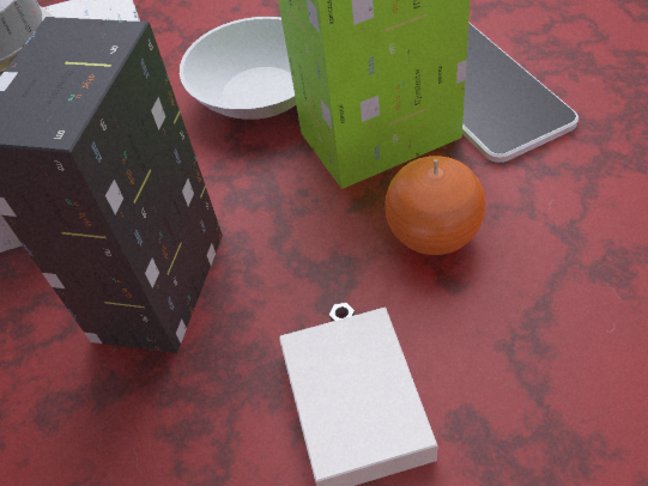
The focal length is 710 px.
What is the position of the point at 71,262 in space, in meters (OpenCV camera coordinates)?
(-0.129, 0.010, 0.372)

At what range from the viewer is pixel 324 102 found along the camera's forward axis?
455mm

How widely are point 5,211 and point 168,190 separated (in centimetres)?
8.3

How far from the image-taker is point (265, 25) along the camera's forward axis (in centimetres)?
58.7

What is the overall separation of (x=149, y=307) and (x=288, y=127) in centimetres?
21.0

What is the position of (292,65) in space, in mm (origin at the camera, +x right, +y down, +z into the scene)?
(-21, -119, 486)

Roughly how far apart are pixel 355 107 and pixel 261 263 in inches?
4.60

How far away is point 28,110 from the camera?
323 mm

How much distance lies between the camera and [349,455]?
0.355m

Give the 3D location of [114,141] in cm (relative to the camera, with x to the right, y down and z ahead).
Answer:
(-9.7, -4.7, 33.7)

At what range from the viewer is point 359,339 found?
39.8 cm

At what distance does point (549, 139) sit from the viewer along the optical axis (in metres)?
0.506

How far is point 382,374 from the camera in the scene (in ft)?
1.254

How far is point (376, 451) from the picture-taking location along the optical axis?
35.5cm

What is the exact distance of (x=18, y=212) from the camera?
34.6 centimetres
